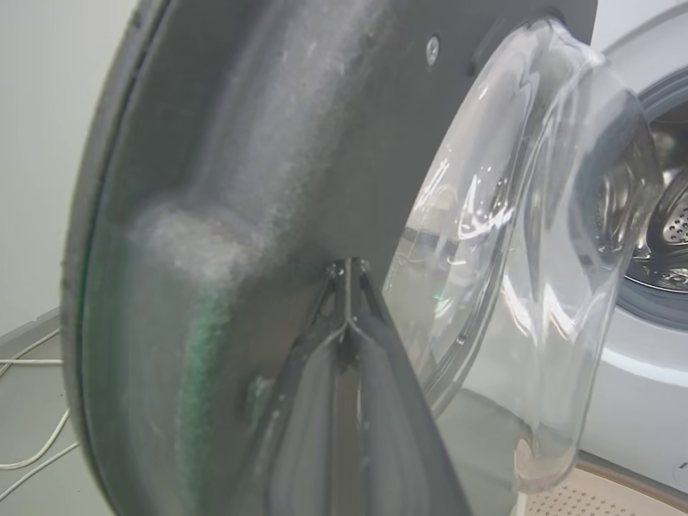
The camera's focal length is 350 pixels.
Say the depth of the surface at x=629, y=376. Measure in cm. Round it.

50 cm

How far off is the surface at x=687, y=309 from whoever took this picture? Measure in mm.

449 mm

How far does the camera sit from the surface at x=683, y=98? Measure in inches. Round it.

14 in

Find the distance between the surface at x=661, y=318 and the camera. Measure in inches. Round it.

18 in

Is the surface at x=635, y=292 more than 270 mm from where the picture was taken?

Yep

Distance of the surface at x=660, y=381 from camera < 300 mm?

Nope

